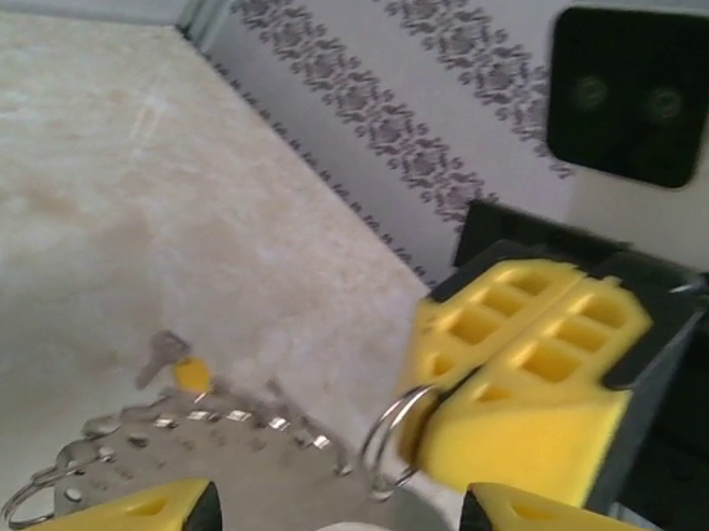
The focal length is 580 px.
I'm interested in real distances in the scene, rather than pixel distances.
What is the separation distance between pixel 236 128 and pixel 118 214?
239 millimetres

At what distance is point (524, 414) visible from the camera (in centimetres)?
10.8

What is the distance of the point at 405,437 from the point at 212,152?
1.676ft

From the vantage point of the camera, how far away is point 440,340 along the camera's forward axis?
0.126m

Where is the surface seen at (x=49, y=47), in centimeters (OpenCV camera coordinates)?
(-28.0, -20.0, 53.0)

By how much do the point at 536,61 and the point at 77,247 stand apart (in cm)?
50.3

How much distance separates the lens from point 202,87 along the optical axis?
2.165ft

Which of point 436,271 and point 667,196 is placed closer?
point 667,196

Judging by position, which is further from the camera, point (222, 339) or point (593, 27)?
point (222, 339)

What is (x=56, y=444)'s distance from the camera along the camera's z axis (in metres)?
0.291

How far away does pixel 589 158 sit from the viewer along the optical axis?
15.8 centimetres

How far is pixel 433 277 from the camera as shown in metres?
0.754

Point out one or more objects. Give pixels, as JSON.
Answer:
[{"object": "flat grey hoop", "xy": [243, 477]}]

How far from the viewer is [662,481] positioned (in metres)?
0.154

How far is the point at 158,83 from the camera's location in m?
0.608

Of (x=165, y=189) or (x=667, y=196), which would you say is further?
(x=165, y=189)

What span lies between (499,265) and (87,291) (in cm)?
30.5

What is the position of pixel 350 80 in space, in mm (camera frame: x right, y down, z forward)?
(-5, -230, 734)
